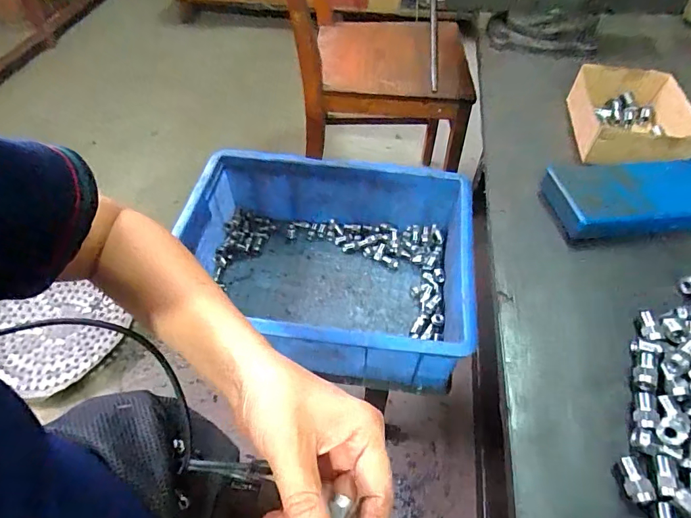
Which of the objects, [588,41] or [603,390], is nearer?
[603,390]

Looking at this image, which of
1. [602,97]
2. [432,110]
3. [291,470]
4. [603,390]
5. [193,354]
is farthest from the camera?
[432,110]

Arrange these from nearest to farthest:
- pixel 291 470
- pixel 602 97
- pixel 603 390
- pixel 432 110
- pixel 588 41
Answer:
pixel 291 470 → pixel 603 390 → pixel 602 97 → pixel 588 41 → pixel 432 110

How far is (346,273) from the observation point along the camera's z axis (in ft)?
2.295

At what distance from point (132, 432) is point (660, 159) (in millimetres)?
630

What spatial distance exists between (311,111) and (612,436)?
871mm

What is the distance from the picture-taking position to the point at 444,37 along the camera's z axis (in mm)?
1107

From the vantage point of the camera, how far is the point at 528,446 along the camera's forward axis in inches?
12.95

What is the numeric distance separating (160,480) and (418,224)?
20.03 inches

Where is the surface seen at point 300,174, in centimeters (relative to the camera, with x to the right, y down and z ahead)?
(-7.2, -13.6, 68.8)

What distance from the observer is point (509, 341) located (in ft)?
1.280

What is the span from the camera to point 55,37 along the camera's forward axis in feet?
6.801

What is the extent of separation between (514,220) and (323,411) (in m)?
0.341

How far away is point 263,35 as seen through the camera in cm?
221.7

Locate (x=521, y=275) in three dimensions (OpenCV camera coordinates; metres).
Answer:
(0.176, 0.016, 0.434)

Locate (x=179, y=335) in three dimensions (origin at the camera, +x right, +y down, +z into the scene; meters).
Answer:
(-0.119, 0.054, 0.305)

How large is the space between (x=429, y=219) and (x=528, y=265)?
10.66 inches

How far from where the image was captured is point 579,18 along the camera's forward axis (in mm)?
700

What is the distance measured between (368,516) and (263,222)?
597 mm

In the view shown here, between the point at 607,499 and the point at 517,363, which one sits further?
the point at 517,363

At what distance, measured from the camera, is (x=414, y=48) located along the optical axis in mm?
966

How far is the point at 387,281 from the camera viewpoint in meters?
0.693

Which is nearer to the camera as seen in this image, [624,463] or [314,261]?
[624,463]
